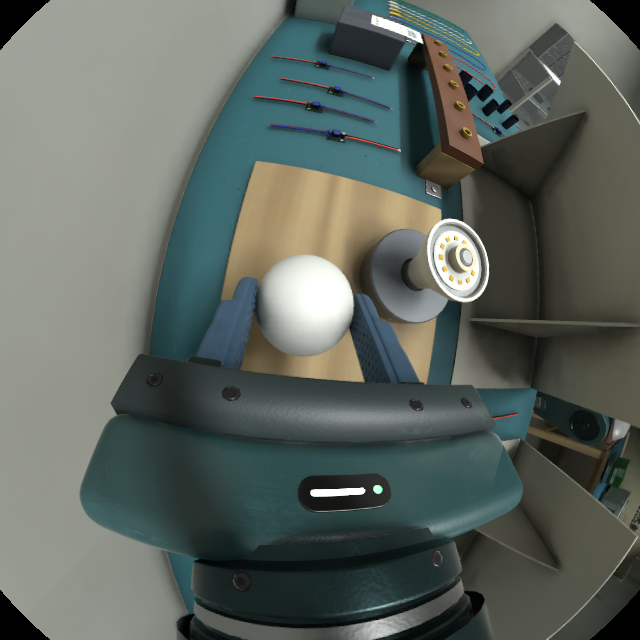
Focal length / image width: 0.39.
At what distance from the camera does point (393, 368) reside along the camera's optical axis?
9.8 cm

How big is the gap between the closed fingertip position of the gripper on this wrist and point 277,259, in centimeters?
9.0

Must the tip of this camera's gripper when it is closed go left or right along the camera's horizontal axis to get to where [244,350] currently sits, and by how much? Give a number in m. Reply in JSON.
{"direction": "left", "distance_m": 0.025}

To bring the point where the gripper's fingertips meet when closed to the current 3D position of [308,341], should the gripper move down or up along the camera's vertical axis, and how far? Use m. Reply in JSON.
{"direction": "down", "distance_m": 0.023}

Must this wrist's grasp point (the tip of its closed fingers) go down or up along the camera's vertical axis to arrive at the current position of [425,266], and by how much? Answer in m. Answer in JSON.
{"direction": "up", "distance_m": 0.023}

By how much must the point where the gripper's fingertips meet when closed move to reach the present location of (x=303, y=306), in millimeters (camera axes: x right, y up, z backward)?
(2, -6, 32)

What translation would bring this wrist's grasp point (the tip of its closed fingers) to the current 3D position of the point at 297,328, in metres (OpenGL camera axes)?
(-0.002, -0.016, 0.030)

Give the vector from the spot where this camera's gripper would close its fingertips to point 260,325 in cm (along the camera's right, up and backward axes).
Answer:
(-2.3, -1.5, 1.7)

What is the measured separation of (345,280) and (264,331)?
0.171ft

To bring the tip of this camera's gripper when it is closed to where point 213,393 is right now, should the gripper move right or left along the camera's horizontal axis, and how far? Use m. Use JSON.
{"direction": "left", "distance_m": 0.016}

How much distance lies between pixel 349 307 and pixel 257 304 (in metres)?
0.049

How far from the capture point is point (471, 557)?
25.1 cm

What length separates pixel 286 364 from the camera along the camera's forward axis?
22.4 cm

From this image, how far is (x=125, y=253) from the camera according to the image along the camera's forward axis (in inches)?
6.13

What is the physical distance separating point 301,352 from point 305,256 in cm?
5.2

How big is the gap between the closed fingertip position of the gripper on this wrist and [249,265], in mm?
95

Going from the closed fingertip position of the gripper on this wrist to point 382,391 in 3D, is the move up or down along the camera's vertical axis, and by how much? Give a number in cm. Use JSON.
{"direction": "down", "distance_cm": 3.3}

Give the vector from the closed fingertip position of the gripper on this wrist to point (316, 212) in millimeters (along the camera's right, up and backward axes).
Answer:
(6, 93, -80)

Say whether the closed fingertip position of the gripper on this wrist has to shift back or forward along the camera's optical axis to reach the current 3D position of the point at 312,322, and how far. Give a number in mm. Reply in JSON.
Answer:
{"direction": "back", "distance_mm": 30}

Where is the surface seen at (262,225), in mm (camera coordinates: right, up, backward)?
(-54, 89, -223)
